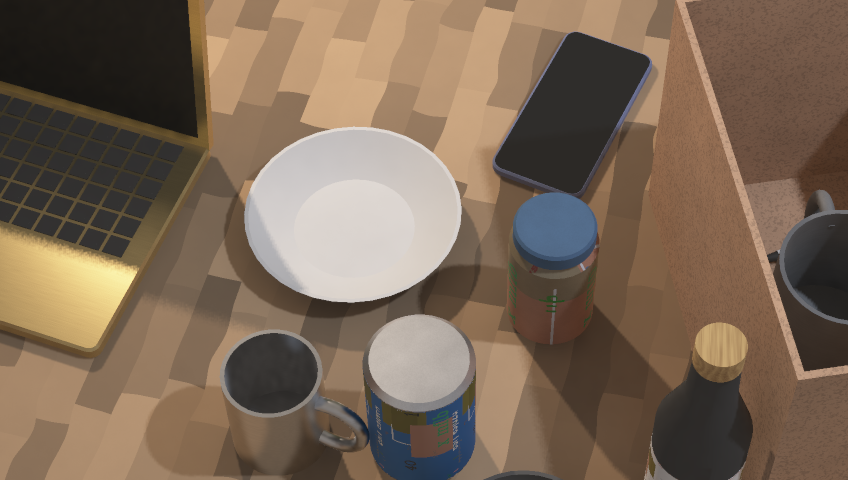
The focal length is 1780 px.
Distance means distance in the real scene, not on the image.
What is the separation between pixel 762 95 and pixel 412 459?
0.36 metres

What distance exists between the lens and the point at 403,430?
1164 mm

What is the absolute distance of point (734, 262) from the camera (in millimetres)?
1128

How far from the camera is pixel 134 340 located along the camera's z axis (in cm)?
130.2

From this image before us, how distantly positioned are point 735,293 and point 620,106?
0.31 metres

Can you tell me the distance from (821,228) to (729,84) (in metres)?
0.15

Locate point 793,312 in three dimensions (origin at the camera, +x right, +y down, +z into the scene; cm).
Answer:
(23.4, 4.6, 112.8)

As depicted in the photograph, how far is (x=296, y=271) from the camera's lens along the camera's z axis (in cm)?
131.9

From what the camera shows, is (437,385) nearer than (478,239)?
Yes

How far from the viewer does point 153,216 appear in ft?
4.43

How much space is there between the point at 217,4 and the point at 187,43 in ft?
0.60

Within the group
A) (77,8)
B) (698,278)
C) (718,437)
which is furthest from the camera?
(77,8)

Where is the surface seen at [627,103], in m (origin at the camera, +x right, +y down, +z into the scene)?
(0.161, -0.108, 1.411)

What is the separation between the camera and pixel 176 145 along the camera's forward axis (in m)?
1.39

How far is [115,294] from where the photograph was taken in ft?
4.30

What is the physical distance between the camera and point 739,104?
1.29m

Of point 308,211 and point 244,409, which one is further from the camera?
point 308,211
